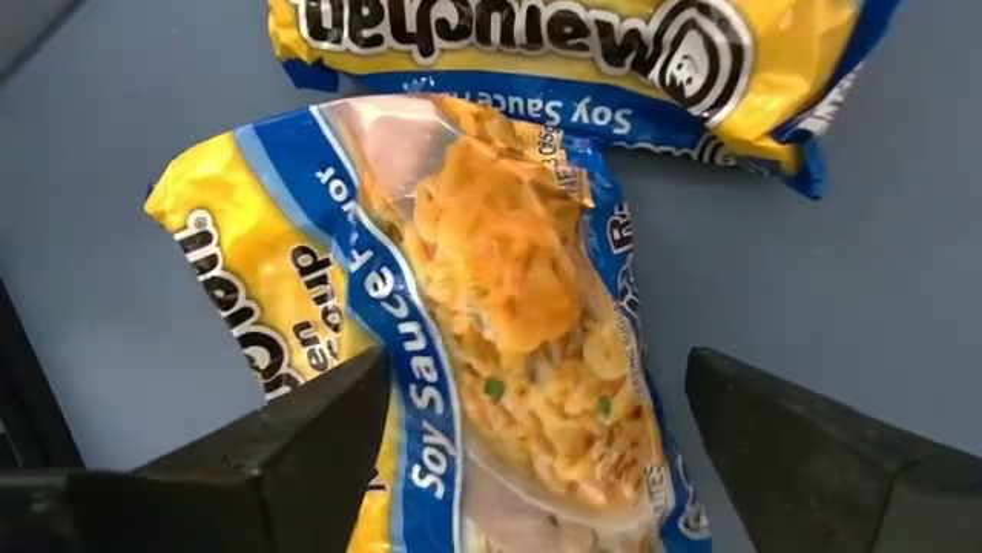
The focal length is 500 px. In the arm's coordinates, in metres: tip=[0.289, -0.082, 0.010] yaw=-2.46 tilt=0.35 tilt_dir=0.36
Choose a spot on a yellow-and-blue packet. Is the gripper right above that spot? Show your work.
Yellow-and-blue packet: pixel (507, 321)
Going straight down, the gripper lands at: (541, 368)
Gap right in the picture ≈ -0.002 m
Gap up in the picture ≈ 0.017 m
Picture right, in the arm's axes = (cos(yaw), sin(yaw)) = (cos(-2.46), sin(-2.46)) = (-0.777, -0.630)
Picture up, in the arm's axes = (-sin(yaw), cos(yaw)) = (0.630, -0.777)
Move = gap right * picture right + gap up * picture up = -0.002 * (-0.777, -0.630) + 0.017 * (0.630, -0.777) = (0.012, -0.012) m
Target = tip + move = (0.289, -0.082) + (0.012, -0.012) = (0.301, -0.094) m
Distance to move = sqrt(0.012^2 + (-0.012)^2) = 0.017 m
Lined up (within 0.02 m)? 0.017 < 0.02, so yes
